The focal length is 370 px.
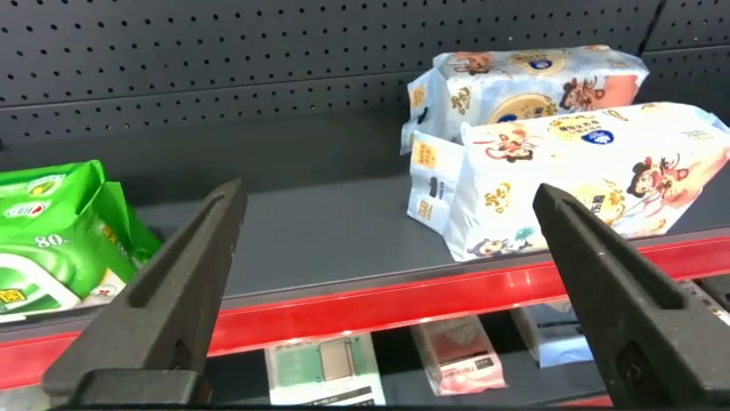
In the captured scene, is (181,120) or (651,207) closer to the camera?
(651,207)

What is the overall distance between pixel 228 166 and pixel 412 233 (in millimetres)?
237

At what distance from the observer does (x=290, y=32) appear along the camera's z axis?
45.7cm

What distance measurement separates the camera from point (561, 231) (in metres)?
0.114

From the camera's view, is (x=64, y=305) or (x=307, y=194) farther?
(x=307, y=194)

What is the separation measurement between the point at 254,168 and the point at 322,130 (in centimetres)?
10.7

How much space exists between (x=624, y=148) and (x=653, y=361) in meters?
0.246

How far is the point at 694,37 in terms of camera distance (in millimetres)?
538

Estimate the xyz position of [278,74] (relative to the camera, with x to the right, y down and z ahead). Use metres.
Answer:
(-0.108, -0.175, 0.485)

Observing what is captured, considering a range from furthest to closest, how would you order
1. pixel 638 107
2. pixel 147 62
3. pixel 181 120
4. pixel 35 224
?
1. pixel 181 120
2. pixel 147 62
3. pixel 638 107
4. pixel 35 224

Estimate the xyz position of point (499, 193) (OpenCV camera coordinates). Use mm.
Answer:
(97, -12, 267)

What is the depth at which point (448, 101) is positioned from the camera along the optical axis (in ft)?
1.256

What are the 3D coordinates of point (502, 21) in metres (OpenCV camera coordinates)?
(0.182, -0.247, 0.486)

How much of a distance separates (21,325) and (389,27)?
0.473 meters

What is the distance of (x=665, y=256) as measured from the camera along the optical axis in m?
0.322

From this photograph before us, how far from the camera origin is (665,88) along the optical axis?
0.539 metres

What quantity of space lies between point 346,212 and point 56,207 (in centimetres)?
22.7

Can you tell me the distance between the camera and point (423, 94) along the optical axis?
0.394m

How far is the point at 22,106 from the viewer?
18.40 inches

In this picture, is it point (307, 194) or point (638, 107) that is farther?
point (307, 194)

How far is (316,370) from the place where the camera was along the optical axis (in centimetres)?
59.2

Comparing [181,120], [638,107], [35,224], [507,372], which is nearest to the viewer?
[35,224]

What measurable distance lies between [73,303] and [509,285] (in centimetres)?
34.7
